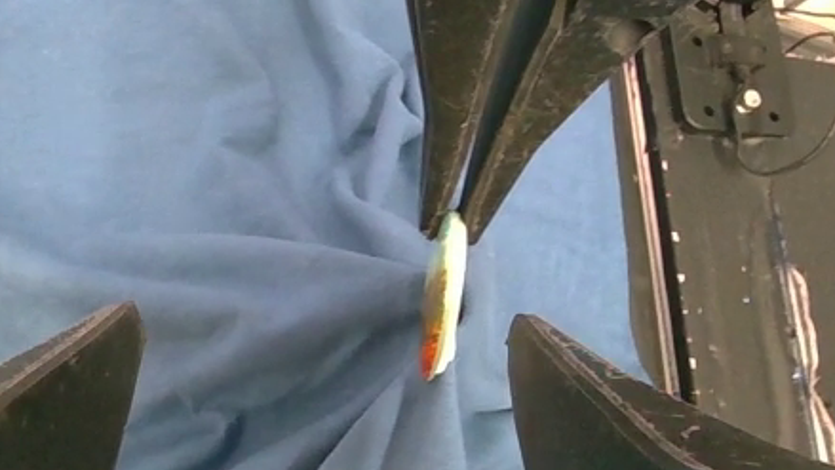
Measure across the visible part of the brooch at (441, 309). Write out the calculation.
Actual size ≈ 4.1 cm
Edge pixels: (433, 380), (453, 212)
Apparent size = sqrt((453 - 433)^2 + (380 - 212)^2) = 169 px
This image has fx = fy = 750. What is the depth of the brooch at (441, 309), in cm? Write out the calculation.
Distance = focal length * actual size / apparent size = 750 * 4.1 / 169 = 18.2 cm
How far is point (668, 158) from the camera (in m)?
0.378
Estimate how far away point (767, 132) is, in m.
0.386
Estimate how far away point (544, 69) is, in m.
0.138
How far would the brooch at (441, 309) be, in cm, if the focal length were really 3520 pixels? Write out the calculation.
Distance = focal length * actual size / apparent size = 3520 * 4.1 / 169 = 85.4 cm
